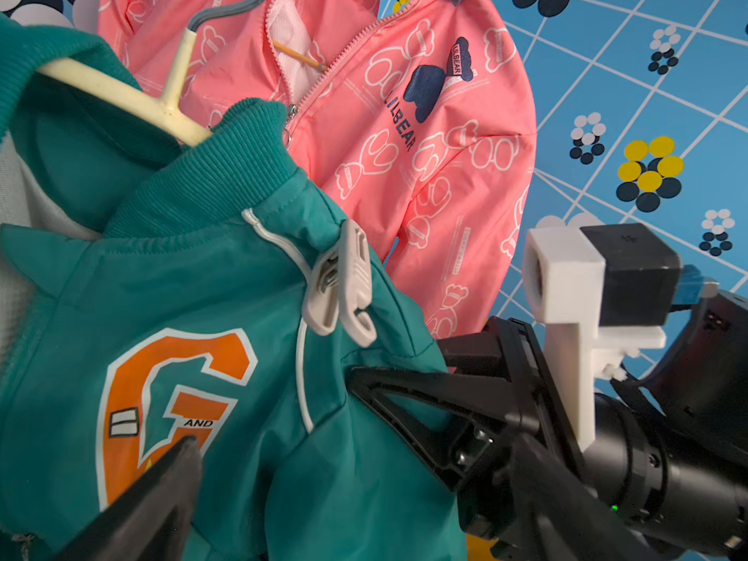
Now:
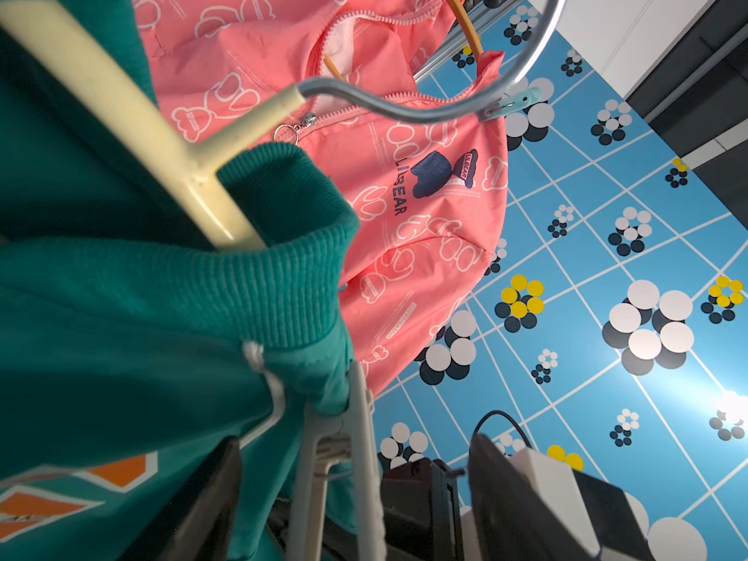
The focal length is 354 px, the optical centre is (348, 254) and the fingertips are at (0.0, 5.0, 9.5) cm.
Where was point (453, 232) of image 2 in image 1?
[476, 134]
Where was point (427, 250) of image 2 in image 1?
[459, 168]
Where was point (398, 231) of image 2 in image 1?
[414, 164]
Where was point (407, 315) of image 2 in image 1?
[465, 242]
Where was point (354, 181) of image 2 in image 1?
[354, 141]
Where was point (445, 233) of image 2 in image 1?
[469, 141]
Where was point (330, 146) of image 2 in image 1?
[321, 123]
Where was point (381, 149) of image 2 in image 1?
[367, 97]
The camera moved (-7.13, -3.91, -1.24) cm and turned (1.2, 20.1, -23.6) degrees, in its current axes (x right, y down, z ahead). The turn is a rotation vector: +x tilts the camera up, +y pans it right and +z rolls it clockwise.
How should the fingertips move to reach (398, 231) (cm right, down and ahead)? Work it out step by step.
In image 1: (414, 164)
Lens distortion: small
With the camera's turn undone = (414, 164) rotated by (-1.2, -20.1, 23.6) degrees = (321, 181)
Disparity in x = 321 - 398 = -77 px
Pixels from centre = 321 - 348 = -27 px
Depth = (focal length * move right - pixels from centre * move ahead) / disparity = (354 * (-7.13) - (-27) * (-1.24)) / (-77) = (-2524.02 - 33.48) / (-77) = -2557.5 / (-77) = 33.2 cm
Right of the camera ≈ 4.7 cm
Down from the camera ≈ -2.0 cm
From the fingertips = (right, down, depth) - fingertips = (4.7, -2.0, 33.2) - (0.0, 5.0, 9.5) = (4.7, -7.0, 23.7) cm
Would the fingertips close on that exact spot? no
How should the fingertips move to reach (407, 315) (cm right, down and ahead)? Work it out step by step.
In image 1: (465, 242)
Lens distortion: small
With the camera's turn undone = (465, 242) rotated by (-1.2, -20.1, 23.6) degrees = (334, 271)
Disparity in x = 334 - 407 = -73 px
Pixels from centre = 334 - 348 = -14 px
Depth = (focal length * move right - pixels from centre * move ahead) / disparity = (354 * (-7.13) - (-14) * (-1.24)) / (-73) = (-2524.02 - 17.36) / (-73) = -2541.38 / (-73) = 34.8 cm
Right of the camera ≈ 5.9 cm
Down from the camera ≈ 5.6 cm
From the fingertips = (right, down, depth) - fingertips = (5.9, 5.6, 34.8) - (0.0, 5.0, 9.5) = (5.9, 0.6, 25.3) cm
Would the fingertips close on that exact spot? no
